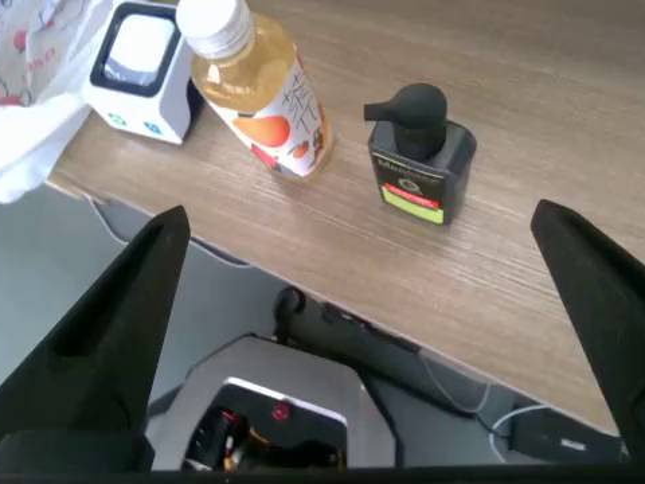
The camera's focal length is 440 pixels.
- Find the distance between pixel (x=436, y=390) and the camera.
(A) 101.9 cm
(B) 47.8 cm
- (A) 101.9 cm
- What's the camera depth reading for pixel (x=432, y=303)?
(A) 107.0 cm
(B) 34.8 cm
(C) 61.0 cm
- (B) 34.8 cm
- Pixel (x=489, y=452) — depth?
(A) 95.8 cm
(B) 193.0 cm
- (A) 95.8 cm
